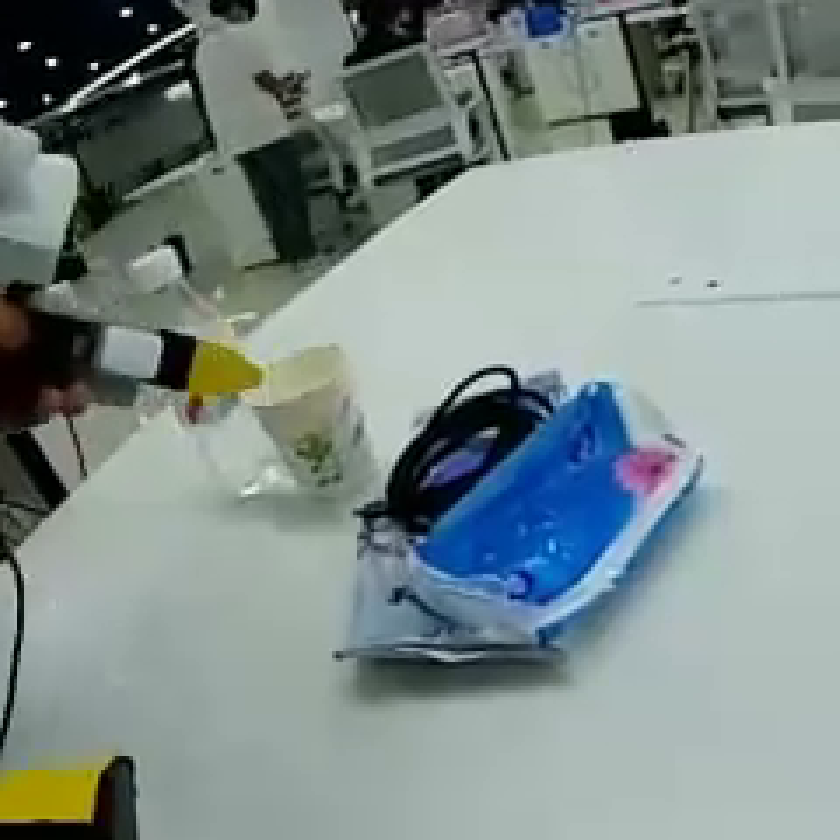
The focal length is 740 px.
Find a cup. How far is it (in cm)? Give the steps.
Pixel: (306, 400)
Edge pixels: (269, 438), (363, 409)
Span in the image = √((363 − 269)² + (438 − 409)²) = 98 px
True span ≈ 5.9 cm
Depth = focal length × true span ÷ span in the image = 740 × 5.9 ÷ 98 = 44.6 cm
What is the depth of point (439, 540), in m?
0.32
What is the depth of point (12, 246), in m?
0.26
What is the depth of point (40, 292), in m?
0.28
